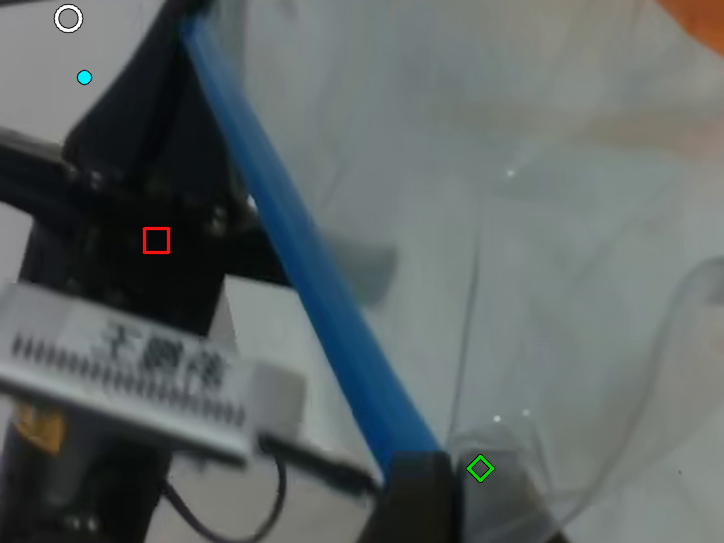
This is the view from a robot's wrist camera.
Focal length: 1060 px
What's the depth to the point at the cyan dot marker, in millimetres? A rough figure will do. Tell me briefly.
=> Approximately 849mm.
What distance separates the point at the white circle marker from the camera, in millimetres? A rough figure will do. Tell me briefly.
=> Maybe 830mm.
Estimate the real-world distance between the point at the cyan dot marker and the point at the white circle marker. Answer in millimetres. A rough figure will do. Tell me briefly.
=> Best guess: 46mm.
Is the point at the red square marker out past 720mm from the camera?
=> No
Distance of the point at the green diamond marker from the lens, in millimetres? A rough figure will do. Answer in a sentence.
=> It's roughly 110mm from the lens.
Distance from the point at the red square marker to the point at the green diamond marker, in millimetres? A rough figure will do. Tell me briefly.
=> Looks like 244mm.
